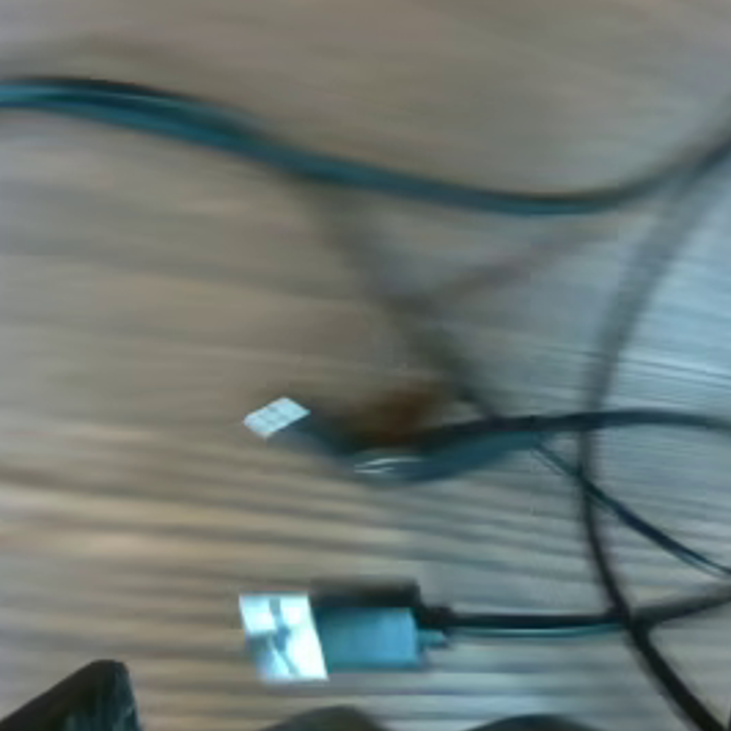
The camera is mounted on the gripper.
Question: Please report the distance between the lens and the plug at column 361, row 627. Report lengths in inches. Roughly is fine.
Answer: Around 9 in

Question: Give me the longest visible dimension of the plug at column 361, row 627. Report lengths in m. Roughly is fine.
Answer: Around 0.05 m

